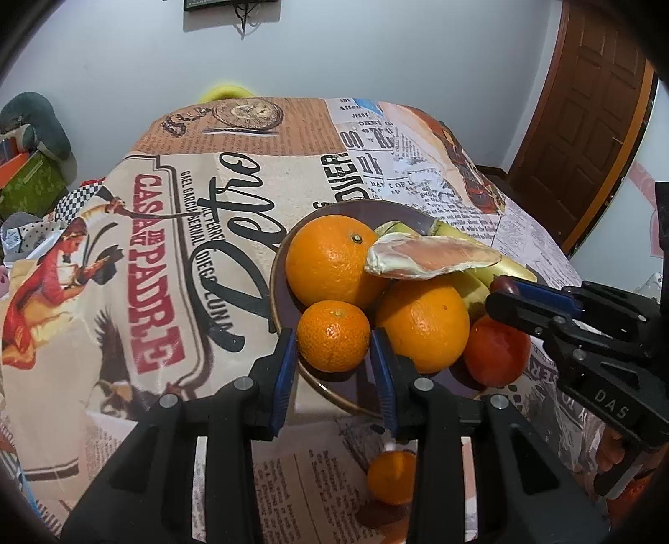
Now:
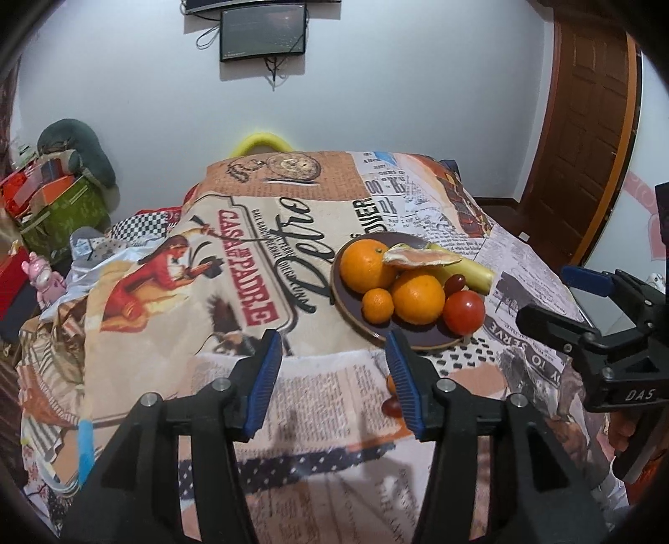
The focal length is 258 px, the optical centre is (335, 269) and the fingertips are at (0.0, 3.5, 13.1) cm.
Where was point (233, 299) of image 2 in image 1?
[123, 323]
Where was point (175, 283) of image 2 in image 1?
[63, 293]
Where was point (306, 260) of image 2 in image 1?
[238, 247]
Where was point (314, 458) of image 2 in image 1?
out of view
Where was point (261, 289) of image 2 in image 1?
[164, 303]
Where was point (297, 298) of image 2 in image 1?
[214, 321]
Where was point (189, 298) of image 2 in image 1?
[74, 320]
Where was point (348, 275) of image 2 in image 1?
[298, 283]
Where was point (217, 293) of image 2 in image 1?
[106, 310]
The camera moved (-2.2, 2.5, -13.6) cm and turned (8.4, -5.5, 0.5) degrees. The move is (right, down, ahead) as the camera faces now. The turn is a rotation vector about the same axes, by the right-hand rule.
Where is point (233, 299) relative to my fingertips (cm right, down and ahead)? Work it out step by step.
Same point in image 1: (123, 323)
Lens distortion: too large to triangulate
Estimated depth: about 27.8 cm
Right of the camera: about -11.7 cm
Down from the camera: about 3.5 cm
Offset = (right, down, depth) - fingertips = (-11.7, 3.5, 27.8) - (0.0, 3.5, 13.1) = (-11.7, 0.0, 14.7) cm
Would closing now pinch that exact spot? no
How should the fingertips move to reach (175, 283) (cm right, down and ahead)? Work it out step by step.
Same point in image 1: (63, 293)
Lens distortion: too large to triangulate
Estimated depth: about 27.6 cm
Right of the camera: about -19.9 cm
Down from the camera: about 1.7 cm
Offset = (right, down, depth) - fingertips = (-19.9, 1.7, 27.6) - (0.0, 3.5, 13.1) = (-19.9, -1.8, 14.5) cm
Would closing now pinch that exact spot? no
